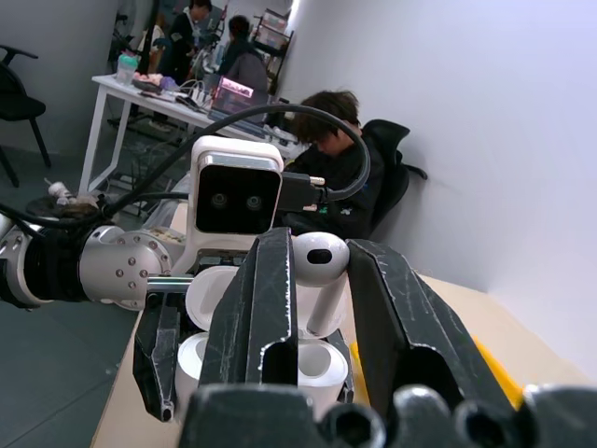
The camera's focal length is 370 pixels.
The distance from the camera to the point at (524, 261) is 32.9in.
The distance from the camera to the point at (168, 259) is 9.9in.
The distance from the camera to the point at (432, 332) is 2.5in.
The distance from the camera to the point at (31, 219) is 9.8in.
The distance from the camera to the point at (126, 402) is 11.9in.
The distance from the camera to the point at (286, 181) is 7.7in.
